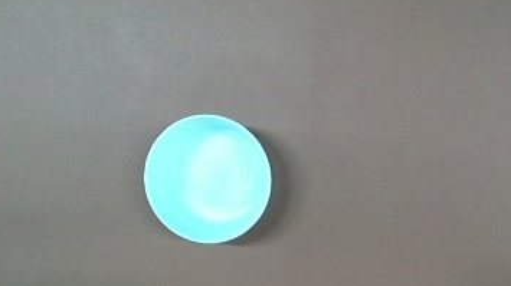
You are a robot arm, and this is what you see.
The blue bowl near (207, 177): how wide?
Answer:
12.0 cm
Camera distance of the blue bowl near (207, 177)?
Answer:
55.5 cm
